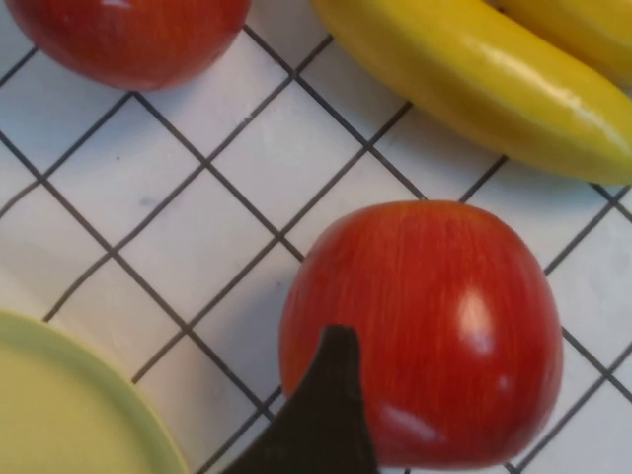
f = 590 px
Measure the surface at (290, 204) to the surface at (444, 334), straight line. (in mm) 90 mm
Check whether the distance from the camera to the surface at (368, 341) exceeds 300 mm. No
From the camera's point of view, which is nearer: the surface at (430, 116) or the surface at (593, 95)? The surface at (593, 95)
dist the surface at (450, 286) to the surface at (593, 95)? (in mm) 87 mm
